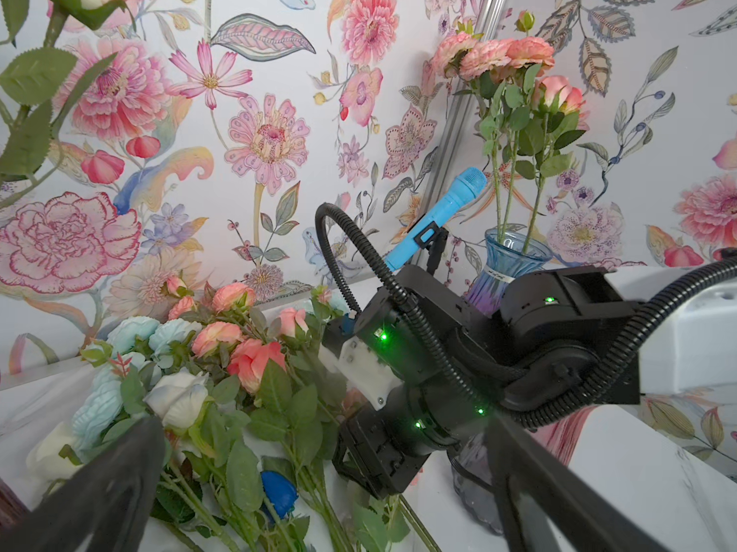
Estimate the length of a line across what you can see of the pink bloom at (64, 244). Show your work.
Real size ≈ 12.3 cm
Edge pixels: (62, 195), (67, 291)
Size in pixels = √((67 − 62)² + (291 − 195)²) = 96 px
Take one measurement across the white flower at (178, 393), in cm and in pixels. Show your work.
Real size ≈ 5.1 cm
Edge pixels: (161, 379), (199, 411)
Size in pixels = √((199 − 161)² + (411 − 379)²) = 50 px
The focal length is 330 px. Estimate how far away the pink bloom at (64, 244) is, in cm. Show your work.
Depth = focal length × real size ÷ size in pixels = 330 × 12.3 ÷ 96 = 42.3 cm
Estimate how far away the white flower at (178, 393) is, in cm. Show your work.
Depth = focal length × real size ÷ size in pixels = 330 × 5.1 ÷ 50 = 33.7 cm
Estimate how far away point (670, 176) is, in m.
0.543
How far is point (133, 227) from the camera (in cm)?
45.7
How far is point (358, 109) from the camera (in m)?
0.617
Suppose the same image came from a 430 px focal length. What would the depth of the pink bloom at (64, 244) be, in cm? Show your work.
Depth = focal length × real size ÷ size in pixels = 430 × 12.3 ÷ 96 = 55.1 cm
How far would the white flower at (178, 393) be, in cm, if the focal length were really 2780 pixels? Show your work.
Depth = focal length × real size ÷ size in pixels = 2780 × 5.1 ÷ 50 = 283.6 cm
